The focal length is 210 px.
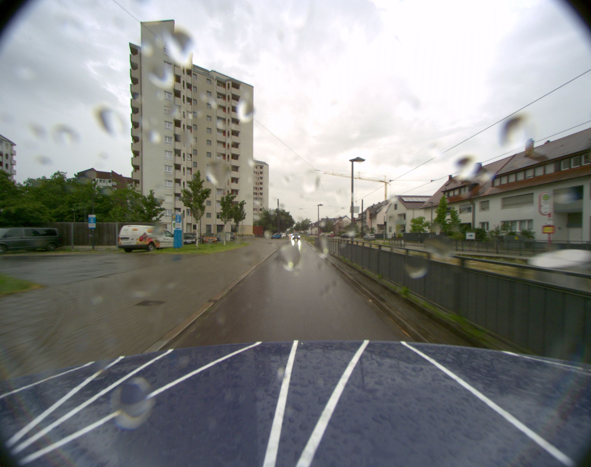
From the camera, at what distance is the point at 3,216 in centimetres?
1680

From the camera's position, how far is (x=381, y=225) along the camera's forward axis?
61.8 metres

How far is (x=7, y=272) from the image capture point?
731 cm

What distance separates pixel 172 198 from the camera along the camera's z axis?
125ft

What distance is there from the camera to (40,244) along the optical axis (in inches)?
652

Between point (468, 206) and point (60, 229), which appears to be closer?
point (60, 229)

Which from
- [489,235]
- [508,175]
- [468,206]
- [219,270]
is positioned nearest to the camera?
[219,270]

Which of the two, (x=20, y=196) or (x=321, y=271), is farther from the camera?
(x=20, y=196)

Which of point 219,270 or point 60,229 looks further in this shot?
point 60,229

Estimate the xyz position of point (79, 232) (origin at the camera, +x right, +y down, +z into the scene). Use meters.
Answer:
(-19.56, -0.05, 18.97)

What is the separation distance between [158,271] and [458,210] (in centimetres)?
3504

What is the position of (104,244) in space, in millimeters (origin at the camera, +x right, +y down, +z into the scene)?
(-17311, 1050, 18942)

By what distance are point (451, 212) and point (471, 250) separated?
16.8 metres

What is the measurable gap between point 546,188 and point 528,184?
62.6 inches

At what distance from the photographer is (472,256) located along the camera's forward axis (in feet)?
42.4

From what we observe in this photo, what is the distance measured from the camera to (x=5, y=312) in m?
4.03

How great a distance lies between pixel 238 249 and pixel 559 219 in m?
31.0

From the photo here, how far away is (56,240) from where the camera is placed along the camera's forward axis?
1772 cm

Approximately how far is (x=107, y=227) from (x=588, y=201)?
41.8 m

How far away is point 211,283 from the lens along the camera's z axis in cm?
669

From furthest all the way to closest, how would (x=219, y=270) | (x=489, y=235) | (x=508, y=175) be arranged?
(x=508, y=175)
(x=489, y=235)
(x=219, y=270)

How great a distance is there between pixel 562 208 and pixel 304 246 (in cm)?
2449

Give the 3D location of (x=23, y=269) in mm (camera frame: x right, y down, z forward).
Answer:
(-10265, 1352, 7902)
